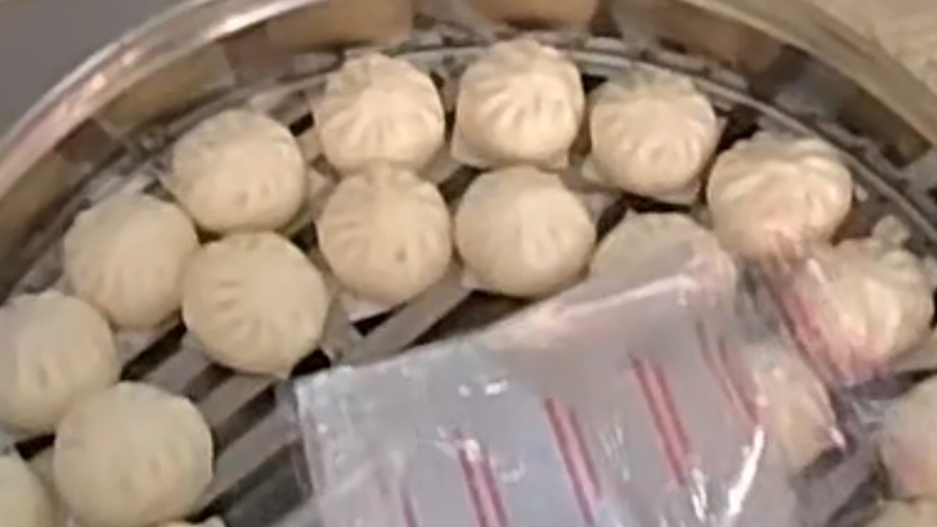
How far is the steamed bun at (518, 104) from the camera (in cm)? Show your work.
Edges: (454, 103), (586, 103)
Actual size ≈ 7.0 cm
Size in the image = 586 - 454 = 132 px
Focal length ≈ 1530 px
Depth = focal length * actual size / size in the image = 1530 * 7.0 / 132 = 81.1 cm
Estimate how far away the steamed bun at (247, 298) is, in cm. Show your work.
Edges: (180, 306), (332, 306)
Actual size ≈ 7.5 cm
Size in the image = 332 - 180 = 152 px
Depth = focal length * actual size / size in the image = 1530 * 7.5 / 152 = 75.5 cm
